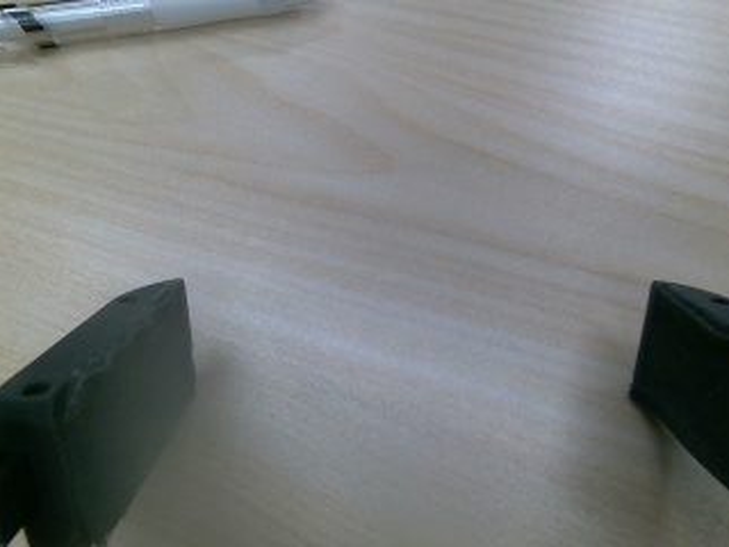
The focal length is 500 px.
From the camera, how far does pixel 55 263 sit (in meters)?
0.114

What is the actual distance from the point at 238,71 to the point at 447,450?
115 mm

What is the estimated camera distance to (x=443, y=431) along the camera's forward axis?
9.6 cm

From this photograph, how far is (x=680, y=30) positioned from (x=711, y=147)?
4.6 centimetres

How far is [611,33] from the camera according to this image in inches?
5.82

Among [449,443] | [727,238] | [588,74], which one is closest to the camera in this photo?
[449,443]

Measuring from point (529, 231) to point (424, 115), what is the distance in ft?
0.142

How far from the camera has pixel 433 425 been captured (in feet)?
0.316

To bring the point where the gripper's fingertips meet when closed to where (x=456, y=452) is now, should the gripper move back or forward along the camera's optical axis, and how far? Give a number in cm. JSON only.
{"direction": "back", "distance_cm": 1.8}

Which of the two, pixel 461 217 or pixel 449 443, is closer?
pixel 449 443

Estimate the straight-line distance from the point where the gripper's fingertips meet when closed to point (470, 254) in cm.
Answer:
1.8

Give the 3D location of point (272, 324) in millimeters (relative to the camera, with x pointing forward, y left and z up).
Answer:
(106, 20, -11)

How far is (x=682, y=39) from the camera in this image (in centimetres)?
14.6

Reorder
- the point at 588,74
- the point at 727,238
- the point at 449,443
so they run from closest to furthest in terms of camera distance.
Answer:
the point at 449,443 → the point at 727,238 → the point at 588,74

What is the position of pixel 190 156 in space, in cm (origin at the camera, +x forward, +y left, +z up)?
(12.8, 4.5, 3.0)

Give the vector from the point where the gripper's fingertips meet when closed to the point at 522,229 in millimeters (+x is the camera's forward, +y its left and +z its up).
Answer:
(4, -27, 17)

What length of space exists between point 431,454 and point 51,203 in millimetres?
107

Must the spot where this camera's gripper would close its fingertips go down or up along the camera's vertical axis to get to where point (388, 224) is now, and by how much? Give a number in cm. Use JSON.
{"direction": "up", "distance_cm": 1.8}

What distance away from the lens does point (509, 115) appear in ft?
0.436

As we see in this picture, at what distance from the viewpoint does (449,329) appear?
10.5 cm

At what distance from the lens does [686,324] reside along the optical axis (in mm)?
73

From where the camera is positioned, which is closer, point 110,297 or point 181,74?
point 110,297

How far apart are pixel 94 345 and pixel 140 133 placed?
0.281ft

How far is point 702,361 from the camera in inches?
2.76

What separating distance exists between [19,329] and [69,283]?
0.53 inches

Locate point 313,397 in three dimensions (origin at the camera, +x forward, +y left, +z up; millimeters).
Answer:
(99, 10, -25)

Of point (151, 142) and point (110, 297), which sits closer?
point (110, 297)
